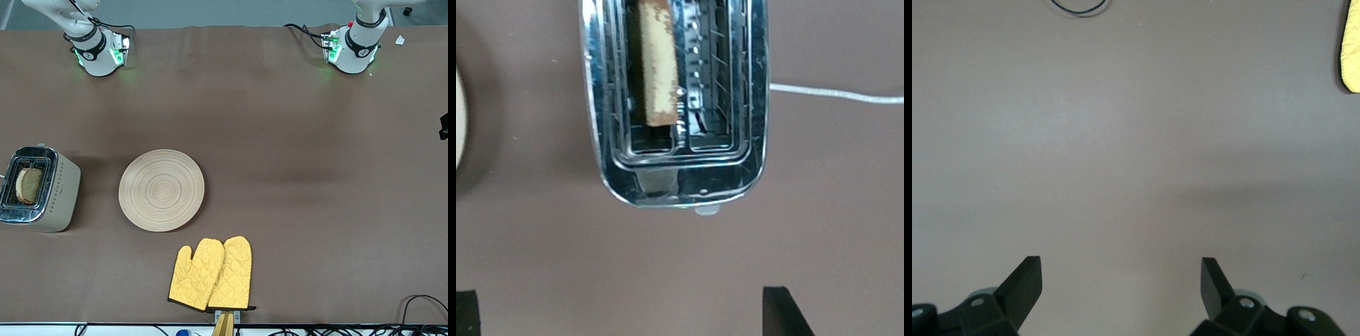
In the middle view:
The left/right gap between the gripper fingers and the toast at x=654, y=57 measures 1.3 centimeters right.
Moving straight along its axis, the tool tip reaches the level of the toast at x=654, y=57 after 20.7 centimeters.
